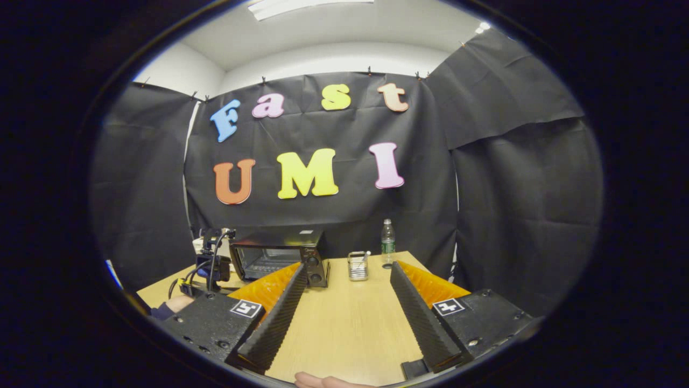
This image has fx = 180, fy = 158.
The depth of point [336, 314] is 38.7 cm.
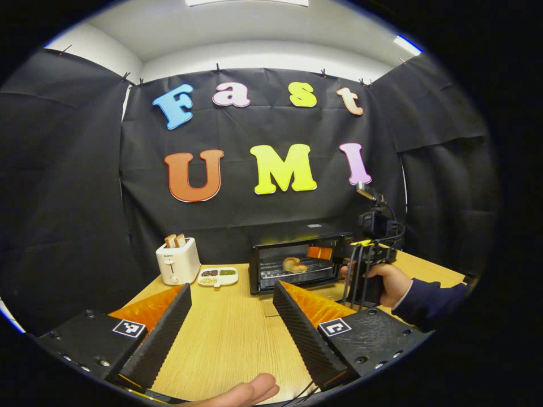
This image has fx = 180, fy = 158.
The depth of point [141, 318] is 6.3 cm.
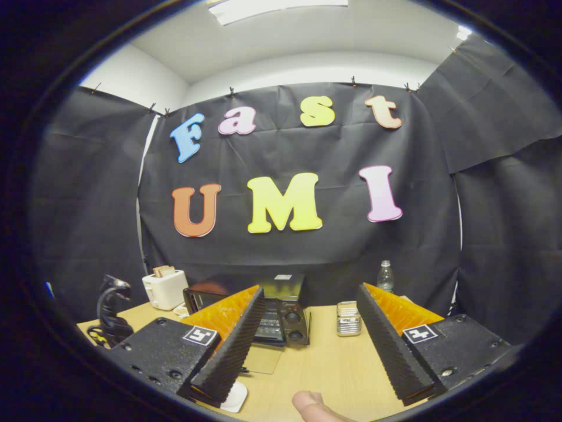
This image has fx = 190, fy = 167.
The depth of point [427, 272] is 67.7 cm.
